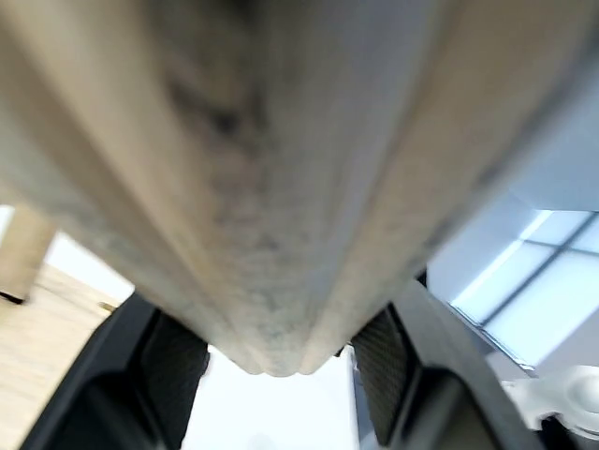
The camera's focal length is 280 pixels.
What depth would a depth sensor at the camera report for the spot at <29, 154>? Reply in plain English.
The depth is 36mm.

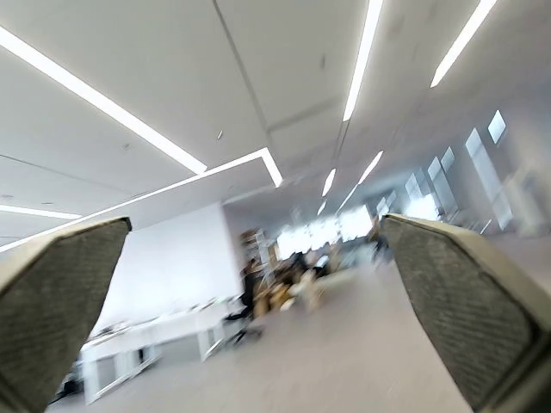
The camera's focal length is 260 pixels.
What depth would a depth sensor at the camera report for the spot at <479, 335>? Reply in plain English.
The depth is 51mm.

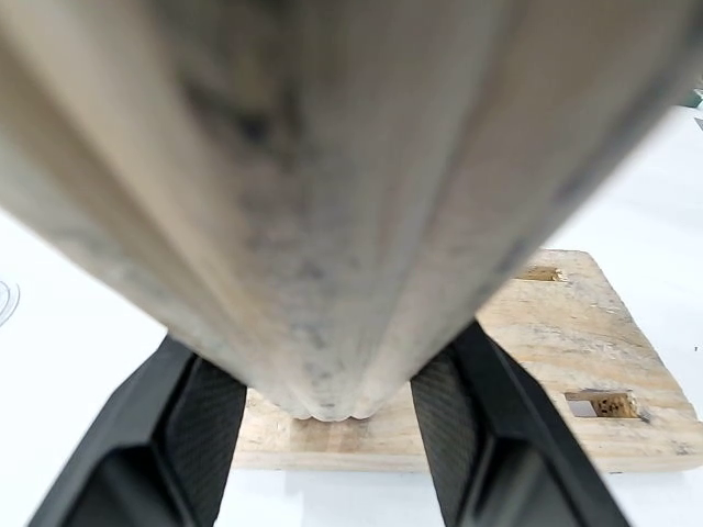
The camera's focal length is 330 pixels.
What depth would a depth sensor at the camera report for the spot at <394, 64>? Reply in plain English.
The depth is 29mm.

